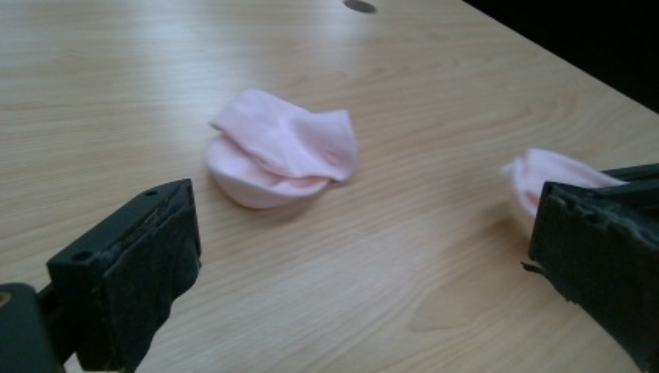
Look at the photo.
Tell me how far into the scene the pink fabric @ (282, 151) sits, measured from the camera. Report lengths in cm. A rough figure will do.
21 cm
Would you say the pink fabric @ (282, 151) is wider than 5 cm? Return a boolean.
true
